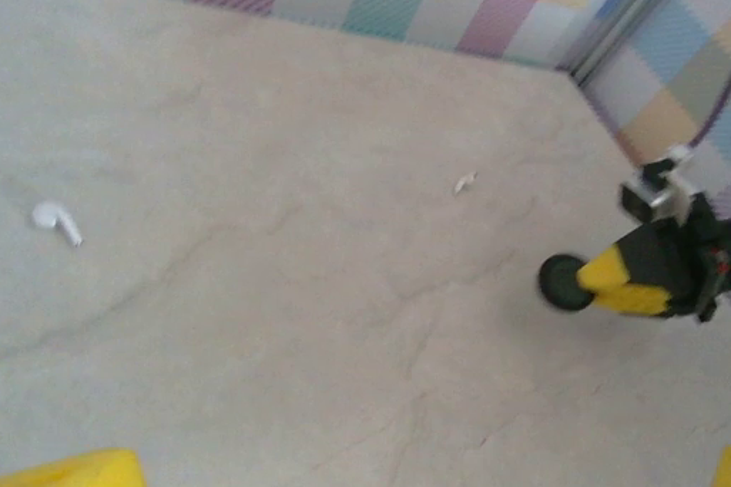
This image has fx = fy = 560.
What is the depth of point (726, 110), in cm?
75.0
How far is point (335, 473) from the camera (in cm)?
33.6
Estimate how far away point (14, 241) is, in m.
0.33
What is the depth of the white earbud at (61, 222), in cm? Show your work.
True span ≈ 3.0 cm
Endpoints: (35, 208), (80, 232)
Span in the image = sqrt((80 - 35)^2 + (232 - 208)^2) = 51 px
Depth = focal length * true span / span in the image = 560 * 3.0 / 51 = 32.9 cm
